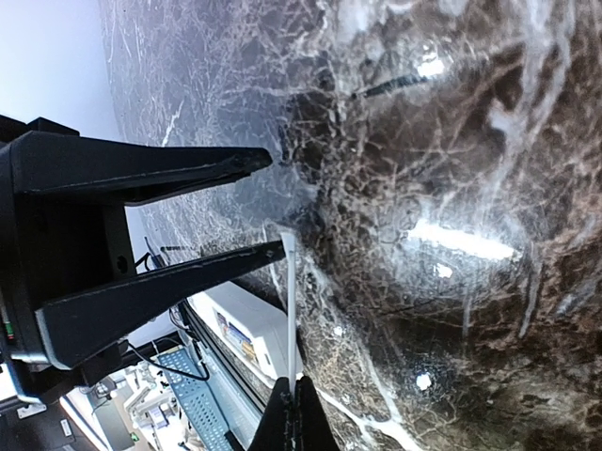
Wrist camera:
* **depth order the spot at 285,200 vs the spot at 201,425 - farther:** spot at 201,425
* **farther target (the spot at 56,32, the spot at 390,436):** spot at 56,32
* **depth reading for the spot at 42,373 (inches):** 3.2
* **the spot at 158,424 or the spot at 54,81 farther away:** spot at 158,424
